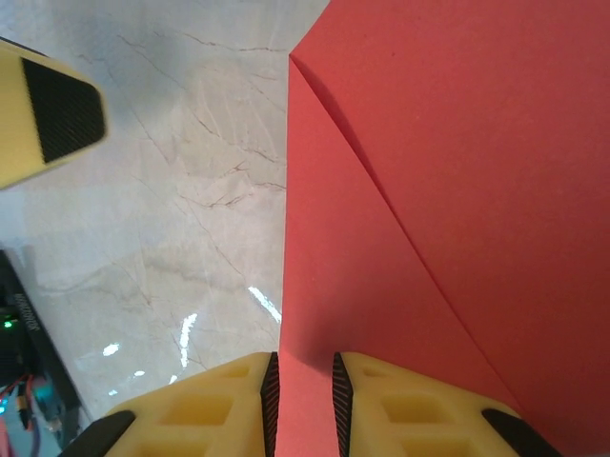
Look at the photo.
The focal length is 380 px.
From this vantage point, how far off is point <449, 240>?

approx. 0.071 meters

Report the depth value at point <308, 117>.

approx. 0.088 meters

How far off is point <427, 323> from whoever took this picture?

approx. 0.076 meters

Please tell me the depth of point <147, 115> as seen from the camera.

approx. 0.137 meters

